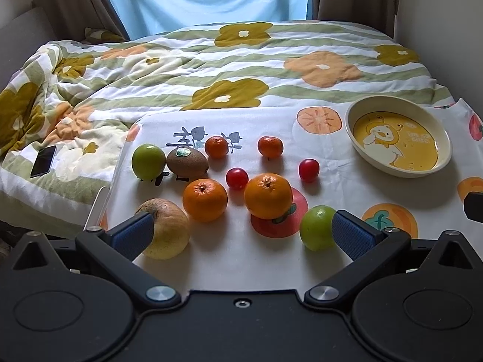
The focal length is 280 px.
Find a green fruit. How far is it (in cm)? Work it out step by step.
Pixel: (315, 227)
Edges: (316, 251), (318, 205)
Span in the image = sqrt((318 - 316)^2 + (251 - 205)^2) = 46 px
Physical span: about 5.3 cm
Distance = focal length * physical span / span in the image = 280 * 5.3 / 46 = 32.3 cm
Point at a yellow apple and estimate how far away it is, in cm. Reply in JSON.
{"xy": [169, 227], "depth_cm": 29.1}
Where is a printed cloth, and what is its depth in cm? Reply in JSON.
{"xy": [321, 135], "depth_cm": 46.1}
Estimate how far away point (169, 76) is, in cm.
104.1
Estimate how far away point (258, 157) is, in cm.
43.8
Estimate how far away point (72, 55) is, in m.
1.201
